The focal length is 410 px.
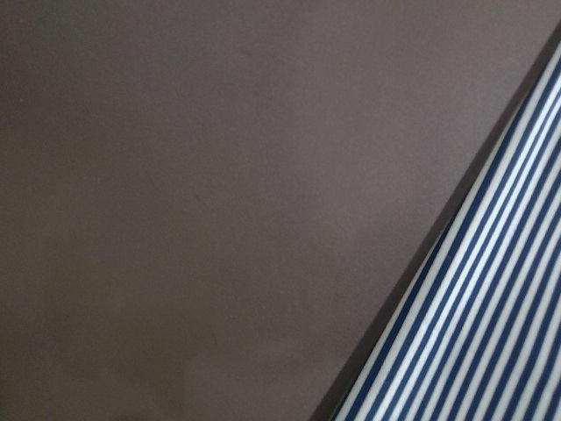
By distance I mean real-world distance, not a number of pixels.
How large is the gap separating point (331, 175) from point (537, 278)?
97mm

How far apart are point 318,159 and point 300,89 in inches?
1.24

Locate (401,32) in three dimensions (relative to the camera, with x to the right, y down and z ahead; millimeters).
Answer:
(53, -81, 181)

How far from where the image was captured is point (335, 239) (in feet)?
0.562

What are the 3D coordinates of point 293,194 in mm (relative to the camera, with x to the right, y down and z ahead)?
(5, -8, 172)

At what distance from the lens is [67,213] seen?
16.9cm

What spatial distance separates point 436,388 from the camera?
16.6 cm

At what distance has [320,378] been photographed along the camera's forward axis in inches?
6.52

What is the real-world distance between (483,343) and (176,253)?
132mm

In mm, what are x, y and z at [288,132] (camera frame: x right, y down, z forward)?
(3, -34, 175)

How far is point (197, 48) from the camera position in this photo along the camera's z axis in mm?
177

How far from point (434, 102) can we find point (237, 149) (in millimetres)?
88

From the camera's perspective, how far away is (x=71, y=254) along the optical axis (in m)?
0.167

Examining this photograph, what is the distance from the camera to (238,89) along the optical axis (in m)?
0.176

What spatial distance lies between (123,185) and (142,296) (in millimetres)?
47

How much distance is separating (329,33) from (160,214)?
0.352ft

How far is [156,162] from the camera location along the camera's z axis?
17.2cm

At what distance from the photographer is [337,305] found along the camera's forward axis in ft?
0.553
